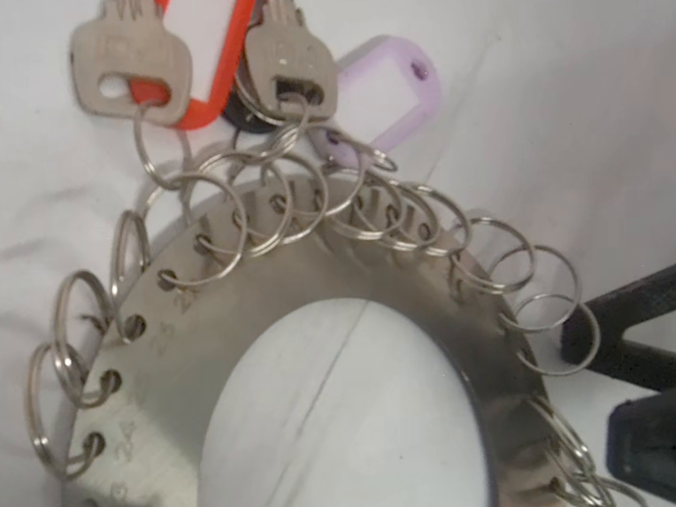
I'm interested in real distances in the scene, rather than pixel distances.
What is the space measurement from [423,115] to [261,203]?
62mm

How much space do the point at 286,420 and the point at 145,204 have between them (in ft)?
0.178

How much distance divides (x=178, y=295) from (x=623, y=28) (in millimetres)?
210

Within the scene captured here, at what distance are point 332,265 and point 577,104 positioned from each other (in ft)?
0.405

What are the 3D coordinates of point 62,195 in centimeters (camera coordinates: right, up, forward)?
(-5.5, 1.1, 11.2)

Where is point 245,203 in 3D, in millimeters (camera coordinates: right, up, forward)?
(-22, 11, 139)

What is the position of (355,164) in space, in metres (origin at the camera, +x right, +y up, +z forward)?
(0.002, 0.021, 0.162)

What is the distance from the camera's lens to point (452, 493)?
15.8 cm

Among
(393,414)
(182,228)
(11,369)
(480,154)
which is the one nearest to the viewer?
(11,369)

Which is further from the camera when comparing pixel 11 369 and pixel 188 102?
pixel 188 102

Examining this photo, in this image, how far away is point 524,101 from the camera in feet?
0.706

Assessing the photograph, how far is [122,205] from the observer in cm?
12.0

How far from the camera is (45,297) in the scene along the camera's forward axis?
104mm

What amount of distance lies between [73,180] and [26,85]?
20mm

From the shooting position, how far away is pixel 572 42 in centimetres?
24.0

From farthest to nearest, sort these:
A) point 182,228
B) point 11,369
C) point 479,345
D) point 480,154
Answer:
point 480,154
point 479,345
point 182,228
point 11,369

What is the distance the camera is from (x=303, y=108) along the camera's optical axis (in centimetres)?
14.9

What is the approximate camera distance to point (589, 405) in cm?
20.2

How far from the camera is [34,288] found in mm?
103

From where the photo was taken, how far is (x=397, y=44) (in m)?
0.181

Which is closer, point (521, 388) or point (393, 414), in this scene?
point (393, 414)
